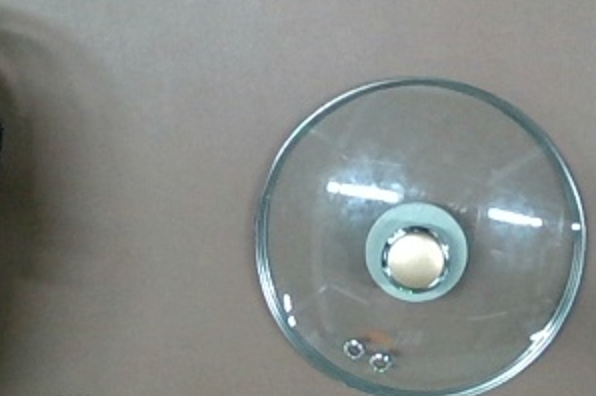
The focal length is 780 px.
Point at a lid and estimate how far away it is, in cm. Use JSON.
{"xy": [425, 225], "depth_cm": 52.6}
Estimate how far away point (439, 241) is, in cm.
51.9
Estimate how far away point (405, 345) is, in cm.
57.8
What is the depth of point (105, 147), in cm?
58.5
